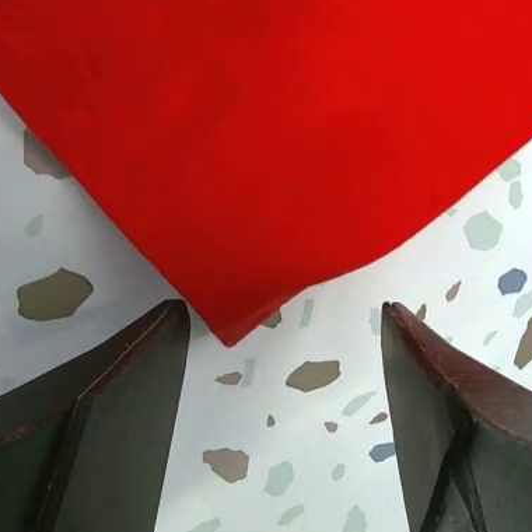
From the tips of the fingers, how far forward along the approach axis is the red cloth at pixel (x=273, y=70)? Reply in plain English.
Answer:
That'd be 5.3 cm.
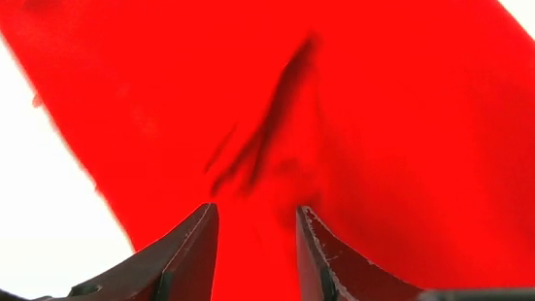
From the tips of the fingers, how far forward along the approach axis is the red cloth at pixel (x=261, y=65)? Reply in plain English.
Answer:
That'd be 6.6 cm.
